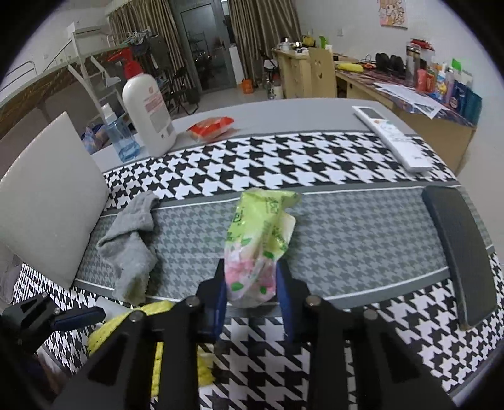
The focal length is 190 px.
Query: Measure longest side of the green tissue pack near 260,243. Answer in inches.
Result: 3.0 inches.
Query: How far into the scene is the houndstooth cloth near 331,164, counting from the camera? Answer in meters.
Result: 0.211 meters.
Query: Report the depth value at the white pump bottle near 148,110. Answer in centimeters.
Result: 23.2 centimeters.
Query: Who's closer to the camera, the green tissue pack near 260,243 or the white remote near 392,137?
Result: The green tissue pack.
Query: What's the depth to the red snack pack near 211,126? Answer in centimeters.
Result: 27.2 centimeters.
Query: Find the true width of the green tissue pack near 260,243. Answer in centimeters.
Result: 3.6 centimeters.
